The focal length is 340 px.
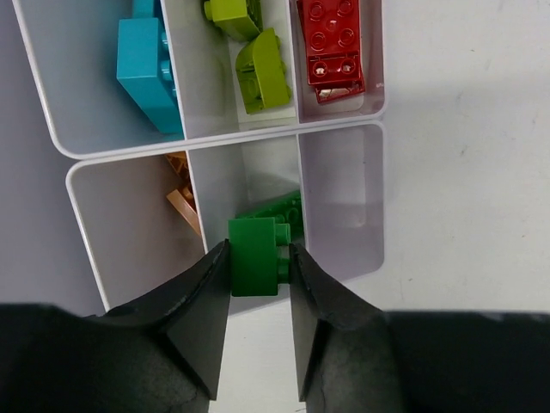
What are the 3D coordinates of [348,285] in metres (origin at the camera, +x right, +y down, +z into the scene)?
(0.066, 0.067, 0.296)

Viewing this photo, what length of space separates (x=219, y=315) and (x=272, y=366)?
25.9 cm

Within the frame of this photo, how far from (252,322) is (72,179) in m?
0.224

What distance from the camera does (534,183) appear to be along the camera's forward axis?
252 millimetres

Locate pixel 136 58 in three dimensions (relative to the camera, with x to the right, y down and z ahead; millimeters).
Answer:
(-65, -71, 157)

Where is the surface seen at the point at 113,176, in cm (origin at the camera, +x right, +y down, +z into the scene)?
(-8.2, -1.6, 17.1)

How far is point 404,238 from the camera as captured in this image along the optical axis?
27.8 cm

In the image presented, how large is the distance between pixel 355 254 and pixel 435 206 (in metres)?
0.085

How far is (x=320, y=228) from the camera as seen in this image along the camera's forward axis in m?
0.276

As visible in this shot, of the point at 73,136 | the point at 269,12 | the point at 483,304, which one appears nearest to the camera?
the point at 73,136

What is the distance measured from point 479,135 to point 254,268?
208 mm

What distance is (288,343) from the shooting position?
12.73 inches

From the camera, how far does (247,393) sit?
350mm

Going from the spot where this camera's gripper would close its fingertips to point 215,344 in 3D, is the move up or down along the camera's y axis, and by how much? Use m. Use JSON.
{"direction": "down", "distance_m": 0.024}

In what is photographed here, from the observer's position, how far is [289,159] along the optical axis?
0.869ft

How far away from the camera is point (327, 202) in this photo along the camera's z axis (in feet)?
0.890

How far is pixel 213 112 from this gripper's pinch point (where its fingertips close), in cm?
9.1

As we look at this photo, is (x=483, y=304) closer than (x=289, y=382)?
Yes

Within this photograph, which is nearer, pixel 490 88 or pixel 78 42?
pixel 78 42

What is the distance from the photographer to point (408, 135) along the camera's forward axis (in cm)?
25.2

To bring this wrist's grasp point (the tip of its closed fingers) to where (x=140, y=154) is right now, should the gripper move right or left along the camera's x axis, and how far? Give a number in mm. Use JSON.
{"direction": "left", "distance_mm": 53}

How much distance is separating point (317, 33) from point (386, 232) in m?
0.124

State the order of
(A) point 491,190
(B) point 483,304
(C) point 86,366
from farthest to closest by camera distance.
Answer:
(B) point 483,304 > (A) point 491,190 > (C) point 86,366

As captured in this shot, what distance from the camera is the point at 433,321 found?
33 mm

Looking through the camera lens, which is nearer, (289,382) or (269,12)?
(269,12)

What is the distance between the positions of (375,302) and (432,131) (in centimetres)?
15.2

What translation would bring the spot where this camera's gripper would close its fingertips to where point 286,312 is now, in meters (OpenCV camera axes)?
(0.018, 0.079, 0.163)
